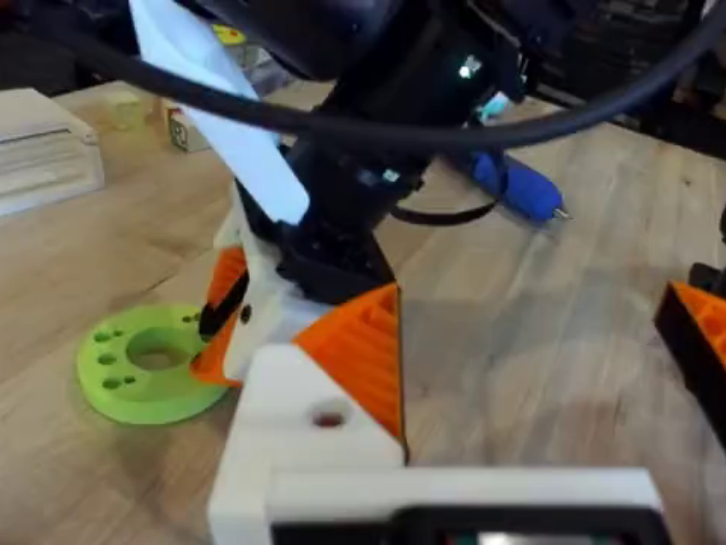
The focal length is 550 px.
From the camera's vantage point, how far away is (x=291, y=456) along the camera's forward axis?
12.2 centimetres

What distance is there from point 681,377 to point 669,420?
5.3 cm

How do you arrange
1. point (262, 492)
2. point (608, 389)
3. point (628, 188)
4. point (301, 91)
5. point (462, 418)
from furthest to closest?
point (301, 91) → point (628, 188) → point (608, 389) → point (462, 418) → point (262, 492)

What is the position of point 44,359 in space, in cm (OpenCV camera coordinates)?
(-19.3, 5.3, 35.0)

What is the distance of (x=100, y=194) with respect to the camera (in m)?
0.50

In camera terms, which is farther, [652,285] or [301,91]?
[301,91]

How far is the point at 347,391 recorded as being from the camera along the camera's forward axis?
0.14 meters

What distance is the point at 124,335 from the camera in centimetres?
34.8

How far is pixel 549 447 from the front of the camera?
13.57 inches

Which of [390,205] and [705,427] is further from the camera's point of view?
[705,427]

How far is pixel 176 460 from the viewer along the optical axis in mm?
306

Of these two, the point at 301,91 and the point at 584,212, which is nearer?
the point at 584,212

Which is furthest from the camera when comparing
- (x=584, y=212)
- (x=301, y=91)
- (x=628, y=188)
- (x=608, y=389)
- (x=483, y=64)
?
(x=301, y=91)

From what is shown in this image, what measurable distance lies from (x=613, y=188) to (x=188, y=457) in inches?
23.39

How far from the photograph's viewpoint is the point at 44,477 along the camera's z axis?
0.29 m

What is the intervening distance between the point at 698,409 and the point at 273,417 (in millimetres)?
377

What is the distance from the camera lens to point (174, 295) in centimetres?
41.0

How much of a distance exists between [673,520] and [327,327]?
277mm

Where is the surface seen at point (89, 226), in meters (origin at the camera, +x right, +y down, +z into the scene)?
(-0.219, -0.037, 0.463)

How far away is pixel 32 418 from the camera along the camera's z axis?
31.6cm

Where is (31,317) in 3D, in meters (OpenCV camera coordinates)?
(-0.216, 0.029, 0.376)

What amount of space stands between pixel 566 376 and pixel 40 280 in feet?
1.26

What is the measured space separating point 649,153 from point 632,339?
1.559ft
